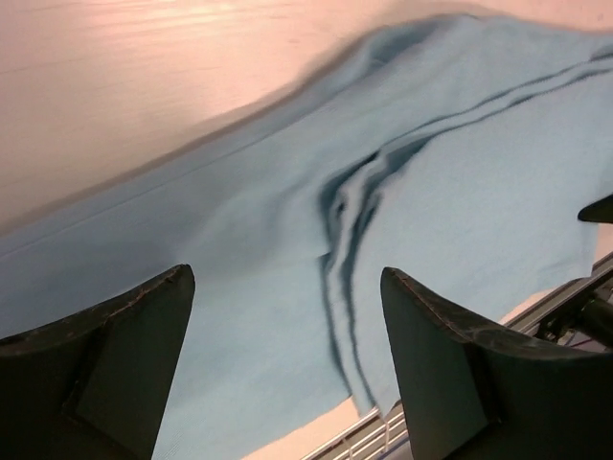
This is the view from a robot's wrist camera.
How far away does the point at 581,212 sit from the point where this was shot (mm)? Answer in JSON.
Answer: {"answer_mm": 406}
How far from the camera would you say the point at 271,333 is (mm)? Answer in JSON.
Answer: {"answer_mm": 266}
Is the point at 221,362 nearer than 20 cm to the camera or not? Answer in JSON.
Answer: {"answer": false}
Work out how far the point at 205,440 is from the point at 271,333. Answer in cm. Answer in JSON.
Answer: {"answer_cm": 10.1}
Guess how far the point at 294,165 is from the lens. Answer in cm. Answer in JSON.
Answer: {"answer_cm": 21.5}
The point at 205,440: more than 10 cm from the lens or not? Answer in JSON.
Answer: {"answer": true}
